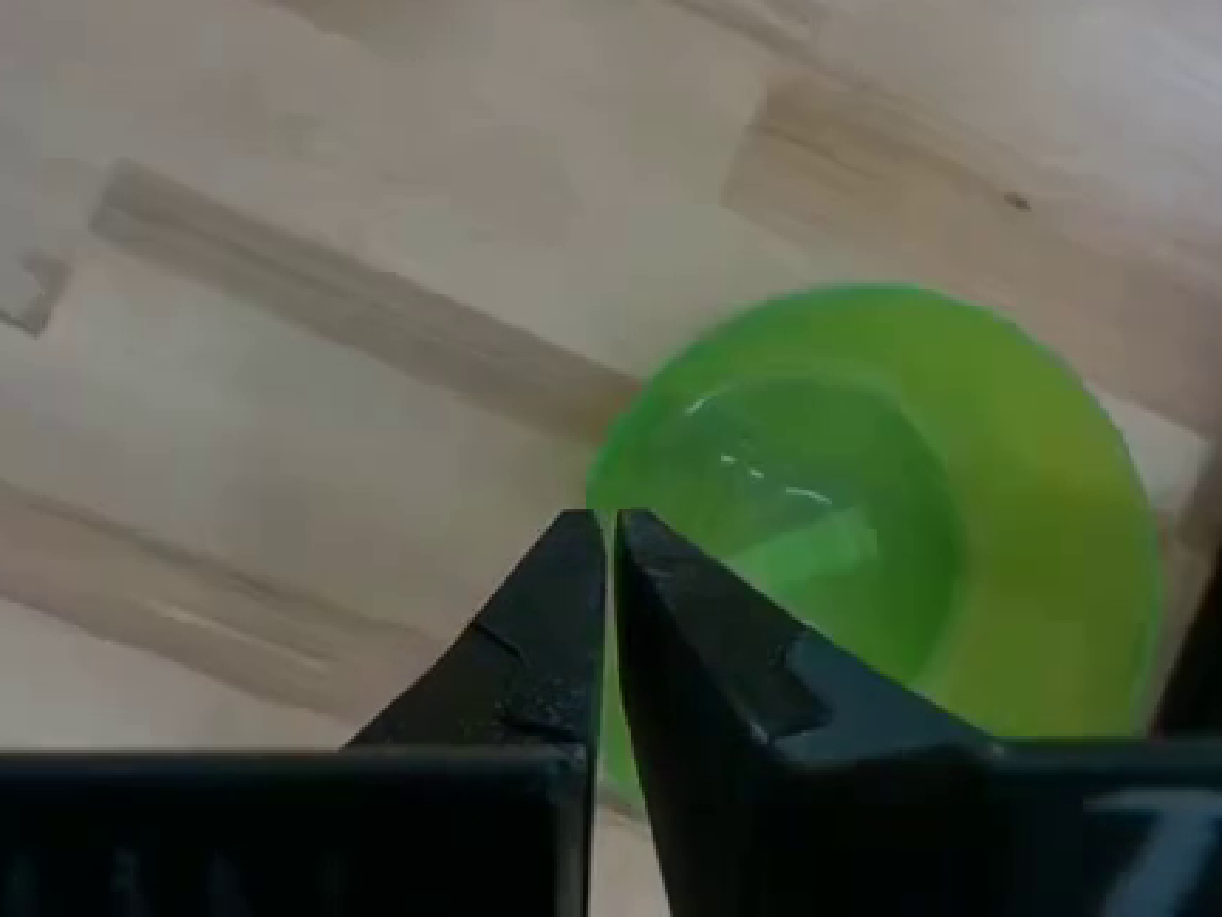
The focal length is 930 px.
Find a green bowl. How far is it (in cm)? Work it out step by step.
Pixel: (875, 451)
Edge pixels: (676, 357), (1159, 610)
Size in pixels = sqrt((1159 - 676)**2 + (610 - 357)**2) = 545 px
Physical size ~ 12.7 cm
Depth = focal length * physical size / size in pixels = 930 * 12.7 / 545 = 21.7 cm
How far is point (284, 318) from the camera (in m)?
0.214
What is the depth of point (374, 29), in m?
0.213
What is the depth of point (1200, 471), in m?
0.222
